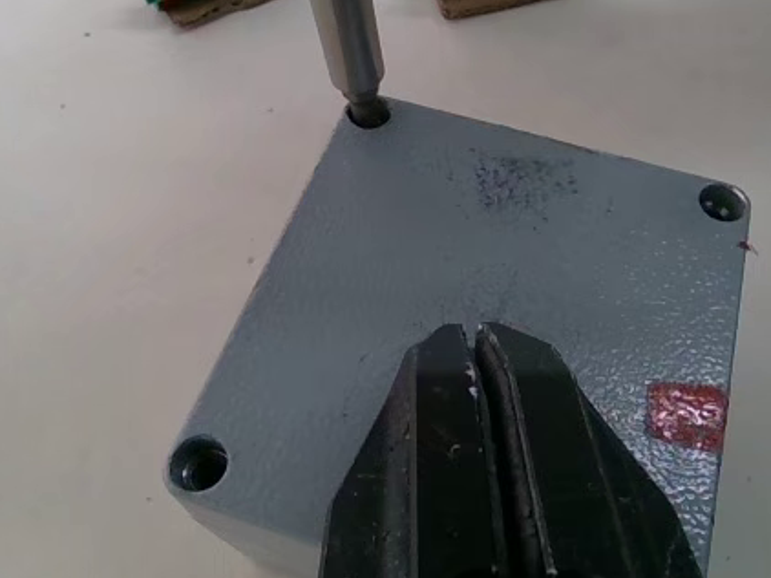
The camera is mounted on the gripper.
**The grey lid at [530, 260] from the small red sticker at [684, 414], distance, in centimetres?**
Around 3.2 centimetres

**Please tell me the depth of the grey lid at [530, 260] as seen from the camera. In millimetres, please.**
Around 113 millimetres

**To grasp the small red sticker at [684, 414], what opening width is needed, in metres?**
Around 0.011 metres

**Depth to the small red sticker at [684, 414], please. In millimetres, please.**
Around 101 millimetres

